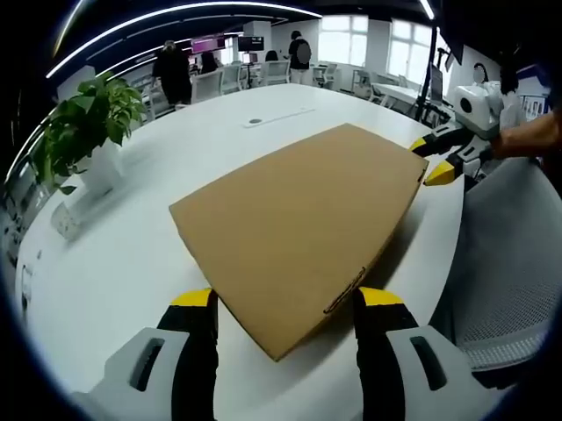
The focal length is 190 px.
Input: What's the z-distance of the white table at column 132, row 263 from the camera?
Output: 19.8 cm
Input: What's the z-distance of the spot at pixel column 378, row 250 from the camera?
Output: 11.6 cm
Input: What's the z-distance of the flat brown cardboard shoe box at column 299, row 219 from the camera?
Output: 13.4 cm
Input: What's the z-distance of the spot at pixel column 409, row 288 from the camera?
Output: 18.2 cm
